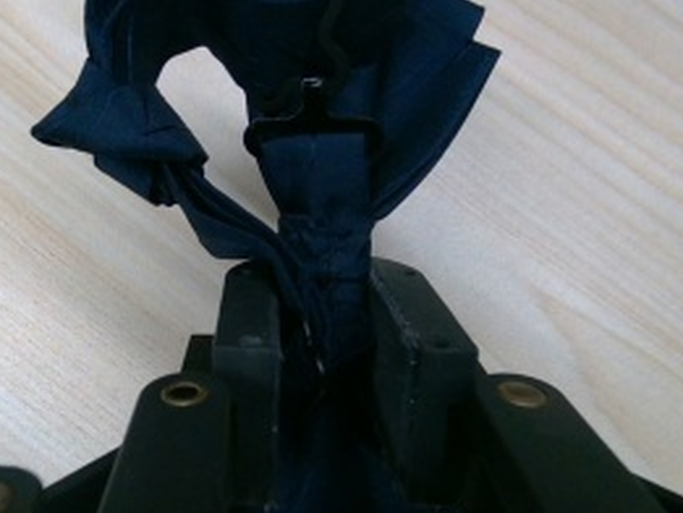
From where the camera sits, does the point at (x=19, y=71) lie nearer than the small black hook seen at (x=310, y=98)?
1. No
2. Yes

1

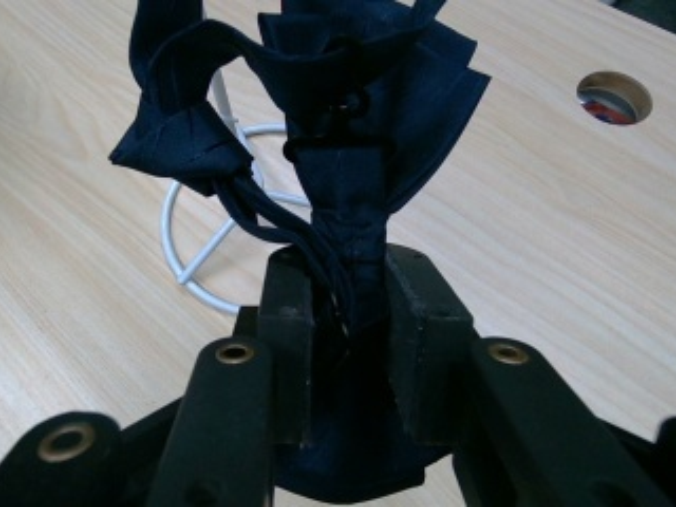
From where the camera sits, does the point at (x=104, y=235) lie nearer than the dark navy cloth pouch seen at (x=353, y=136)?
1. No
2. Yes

1

